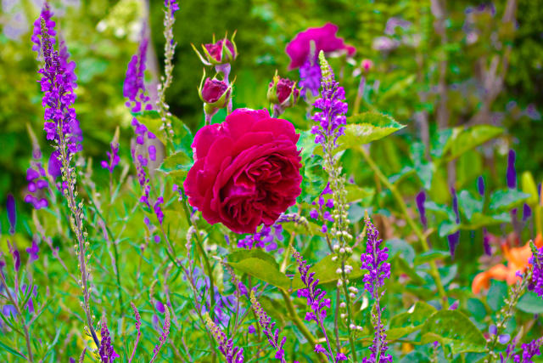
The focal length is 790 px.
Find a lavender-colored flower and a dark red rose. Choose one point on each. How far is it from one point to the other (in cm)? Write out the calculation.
Lavender-colored flower: at (58, 95), depth ~ 60.1 cm
Dark red rose: at (244, 170), depth ~ 60.0 cm
Gap in the image plane ~ 15.3 cm
Depth gap = 60.1 - 60.0 = 0.1 cm
Straight-line distance = sqrt(gap in the image plane**2 + depth gap**2) = sqrt(15.3**2 + 0.1**2) = 15.3 cm
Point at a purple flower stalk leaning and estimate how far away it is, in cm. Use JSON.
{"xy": [313, 300], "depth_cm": 58.9}
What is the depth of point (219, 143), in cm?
60.6
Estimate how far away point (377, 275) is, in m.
0.583
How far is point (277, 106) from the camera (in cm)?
68.8
